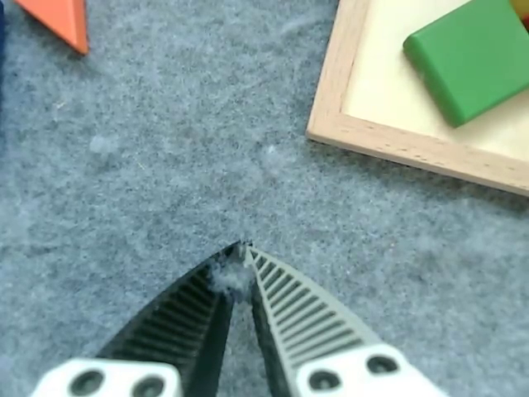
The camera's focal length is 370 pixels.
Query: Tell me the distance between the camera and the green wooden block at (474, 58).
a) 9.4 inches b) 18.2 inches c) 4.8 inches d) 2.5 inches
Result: c
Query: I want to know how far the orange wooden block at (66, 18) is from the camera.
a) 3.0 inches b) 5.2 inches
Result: b
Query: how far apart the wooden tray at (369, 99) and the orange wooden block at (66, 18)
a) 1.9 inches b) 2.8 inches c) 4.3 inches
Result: c
